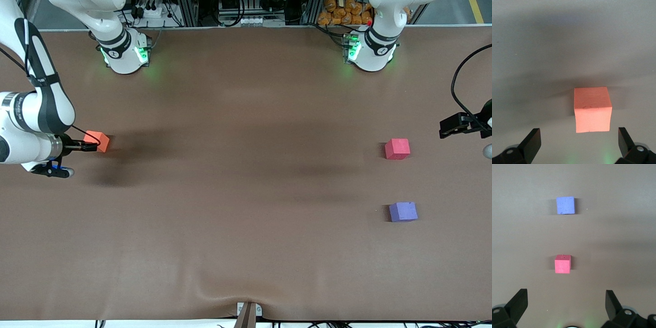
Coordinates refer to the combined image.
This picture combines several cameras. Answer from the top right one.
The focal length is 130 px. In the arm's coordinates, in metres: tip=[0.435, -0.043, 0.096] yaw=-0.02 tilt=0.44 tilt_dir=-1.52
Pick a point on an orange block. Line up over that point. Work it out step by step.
Orange block: pixel (592, 108)
Going straight down, the gripper lands at: (580, 83)
Offset right in the picture ≈ 0.019 m
Offset up in the picture ≈ -0.011 m
Picture right, in the arm's axes = (cos(yaw), sin(yaw)) = (cos(-0.02), sin(-0.02)) = (1.000, -0.020)
Picture up, in the arm's axes = (-sin(yaw), cos(yaw)) = (0.020, 1.000)
Move = offset right × picture right + offset up × picture up = 0.019 × (1.000, -0.020) + (-0.011) × (0.020, 1.000) = (0.019, -0.011) m
Target = tip + move = (0.435, -0.043) + (0.019, -0.011) = (0.454, -0.054) m
Length of the move = √(0.019² + (-0.011)²) = 0.022 m
Lined up before moving (within 0.02 m)? 0.022 ≥ 0.02, so no
